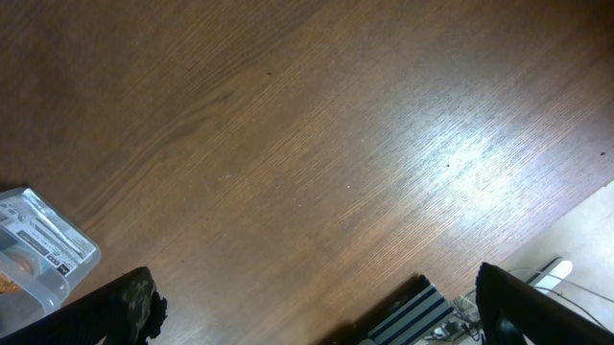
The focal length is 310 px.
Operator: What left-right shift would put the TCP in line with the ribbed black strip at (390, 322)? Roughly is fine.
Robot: right by 4 inches
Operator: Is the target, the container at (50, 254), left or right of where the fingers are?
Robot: left
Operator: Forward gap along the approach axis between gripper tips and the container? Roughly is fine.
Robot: 6 inches
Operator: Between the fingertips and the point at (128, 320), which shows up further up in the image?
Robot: the fingertips
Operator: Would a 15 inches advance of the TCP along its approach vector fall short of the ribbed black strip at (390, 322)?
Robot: nope
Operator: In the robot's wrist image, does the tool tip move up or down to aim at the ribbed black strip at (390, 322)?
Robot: down
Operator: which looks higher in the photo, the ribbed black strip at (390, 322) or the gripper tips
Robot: the gripper tips
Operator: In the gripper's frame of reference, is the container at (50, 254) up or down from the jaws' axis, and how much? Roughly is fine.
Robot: down by 5 inches
